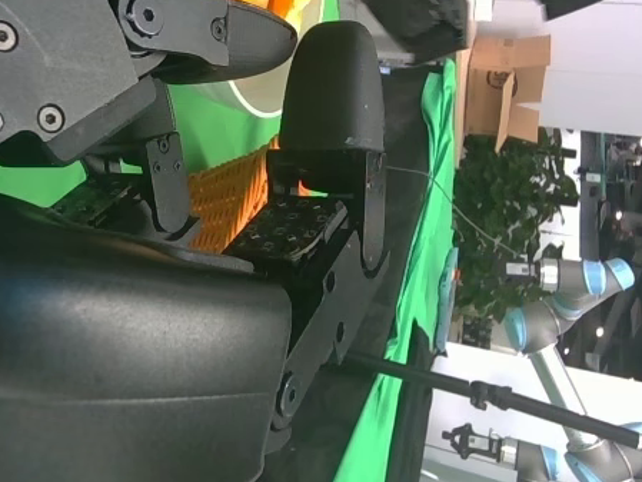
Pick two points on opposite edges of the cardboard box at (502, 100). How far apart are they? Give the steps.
Real size ≈ 48.6 cm
Endpoints: (502, 37), (502, 146)
Apparent size = 146 − 37 = 109 px
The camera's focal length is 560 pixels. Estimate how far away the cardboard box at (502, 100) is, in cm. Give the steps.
Depth = focal length × real size ÷ apparent size = 560 × 48.6 ÷ 109 = 249.7 cm
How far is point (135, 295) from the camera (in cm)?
7.9
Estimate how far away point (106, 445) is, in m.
0.076
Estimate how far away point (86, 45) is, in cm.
10.6
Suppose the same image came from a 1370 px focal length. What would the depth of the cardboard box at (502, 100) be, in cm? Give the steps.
Depth = focal length × real size ÷ apparent size = 1370 × 48.6 ÷ 109 = 610.8 cm
